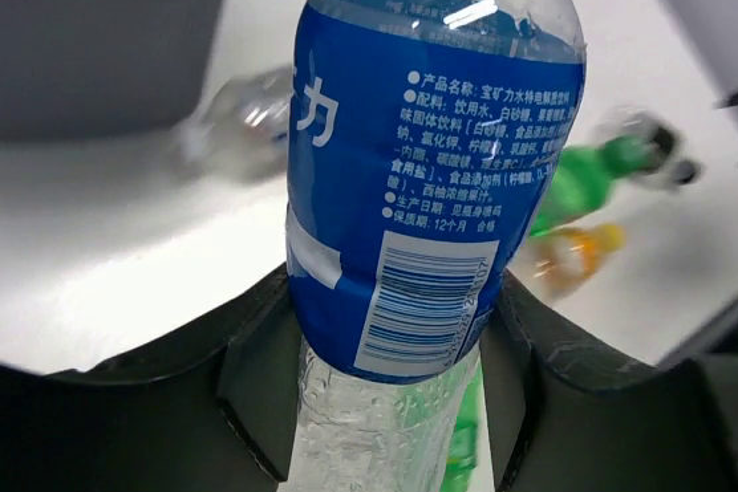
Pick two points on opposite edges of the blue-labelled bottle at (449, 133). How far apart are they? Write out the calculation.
Actual span ≈ 5.1 cm
Edge pixels: (289, 129), (565, 136)
Apparent span = √((565 - 289)² + (136 - 129)²) = 276 px
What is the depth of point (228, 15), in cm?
47.4
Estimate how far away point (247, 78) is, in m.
0.394
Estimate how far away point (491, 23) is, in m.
0.079
